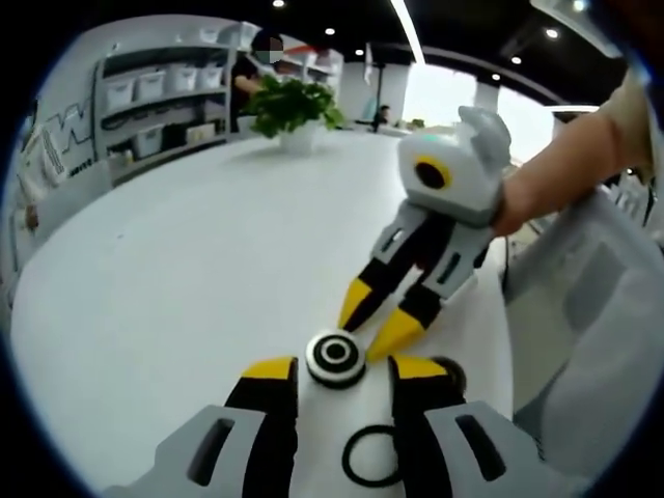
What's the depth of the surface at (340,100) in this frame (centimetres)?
The surface at (340,100) sits about 380.2 cm away.
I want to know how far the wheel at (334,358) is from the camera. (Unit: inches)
Approximately 5.3 in.
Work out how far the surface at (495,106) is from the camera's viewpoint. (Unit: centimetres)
Estimated at 301.8 cm.
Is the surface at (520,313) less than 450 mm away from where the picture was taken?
Yes.
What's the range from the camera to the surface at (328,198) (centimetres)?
39.3 cm from the camera.
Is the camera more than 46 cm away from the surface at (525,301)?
No.
